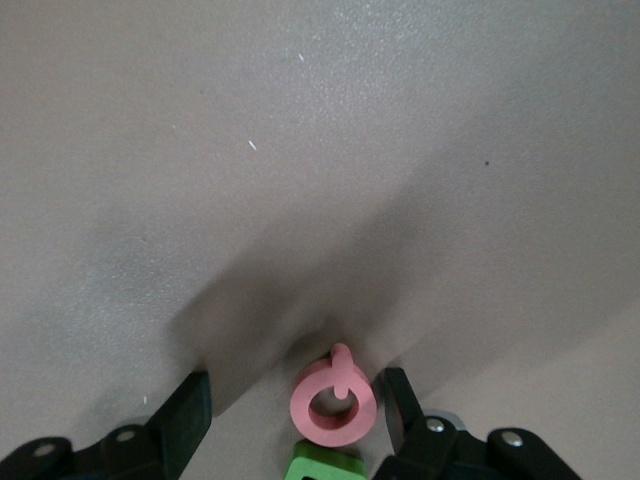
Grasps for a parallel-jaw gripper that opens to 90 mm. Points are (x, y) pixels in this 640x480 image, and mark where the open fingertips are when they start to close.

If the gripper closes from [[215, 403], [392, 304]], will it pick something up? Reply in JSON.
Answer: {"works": false, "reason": "slips"}

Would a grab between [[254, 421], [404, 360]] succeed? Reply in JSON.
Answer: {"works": true}

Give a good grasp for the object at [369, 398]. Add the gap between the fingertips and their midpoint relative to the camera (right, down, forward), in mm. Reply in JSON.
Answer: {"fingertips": [[264, 404], [401, 392]], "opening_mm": 54, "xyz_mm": [4, 61, 150]}

